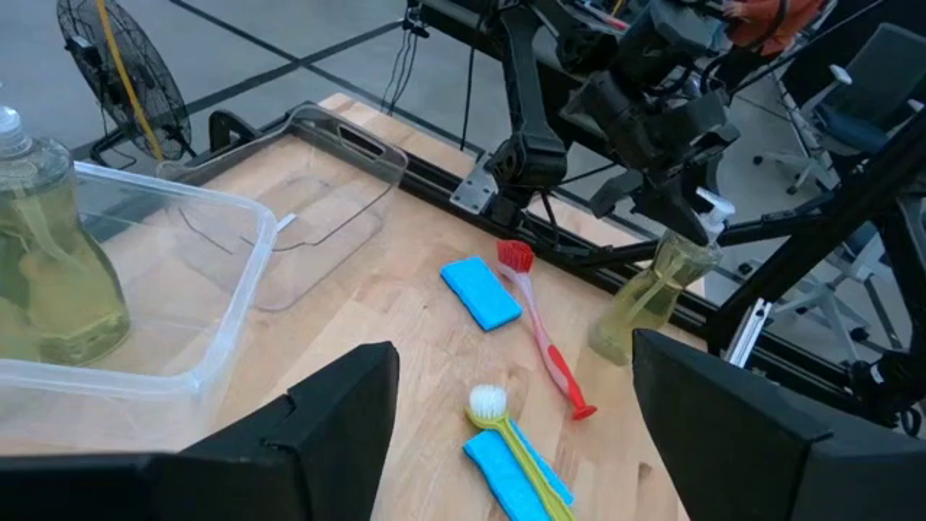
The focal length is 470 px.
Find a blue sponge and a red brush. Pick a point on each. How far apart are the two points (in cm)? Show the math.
Blue sponge: at (470, 280), depth: about 61.7 cm
Red brush: at (515, 253), depth: about 64.6 cm
Offset in the image plane: about 7.1 cm
Depth offset = 64.6 - 61.7 = 2.9 cm
Total distance = sqrt(offset in the image plane^2 + depth offset^2) = sqrt(7.1^2 + 2.9^2) = 7.7 cm
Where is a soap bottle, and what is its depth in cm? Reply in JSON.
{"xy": [641, 308], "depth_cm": 55.6}
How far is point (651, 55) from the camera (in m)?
0.439
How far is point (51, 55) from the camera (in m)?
2.047
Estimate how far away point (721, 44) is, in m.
0.457
